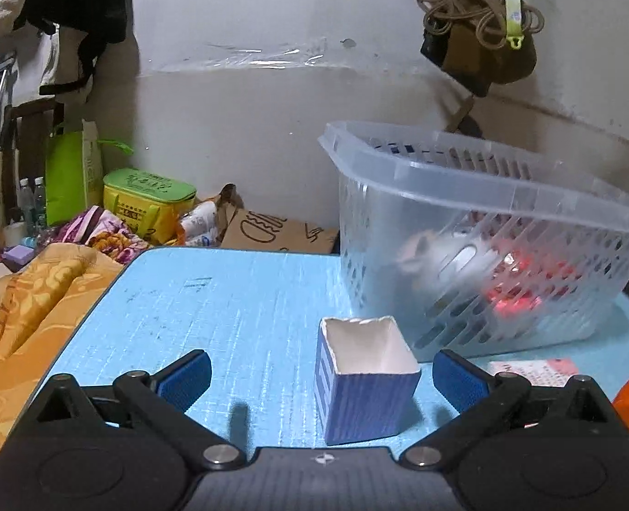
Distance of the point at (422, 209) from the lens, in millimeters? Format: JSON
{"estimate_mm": 149}
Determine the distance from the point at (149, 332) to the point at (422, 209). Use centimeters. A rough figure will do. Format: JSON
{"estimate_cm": 19}
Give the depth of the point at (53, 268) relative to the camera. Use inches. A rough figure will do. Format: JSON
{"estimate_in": 24}
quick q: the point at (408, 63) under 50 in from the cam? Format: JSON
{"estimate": true}
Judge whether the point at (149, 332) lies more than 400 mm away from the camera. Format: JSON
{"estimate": false}
